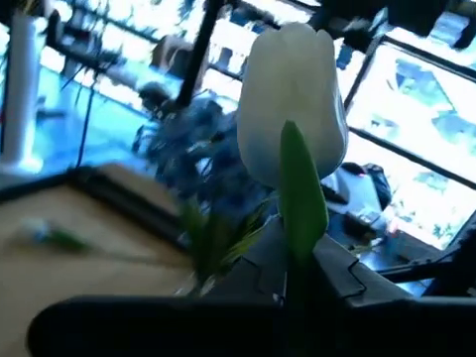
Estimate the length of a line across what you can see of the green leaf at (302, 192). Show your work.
Real size ≈ 1.1 cm
Opposite edges: (280, 197), (320, 188)
Size in the image = √((320 - 280)² + (197 - 188)²) = 41 px
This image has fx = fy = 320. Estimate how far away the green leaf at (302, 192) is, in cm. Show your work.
Depth = focal length · real size / size in the image = 320 · 1.1 / 41 = 8.6 cm
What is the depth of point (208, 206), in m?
0.290
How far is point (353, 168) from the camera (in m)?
1.511
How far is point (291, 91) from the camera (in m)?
0.112
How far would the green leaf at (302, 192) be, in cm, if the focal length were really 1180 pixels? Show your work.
Depth = focal length · real size / size in the image = 1180 · 1.1 / 41 = 31.7 cm
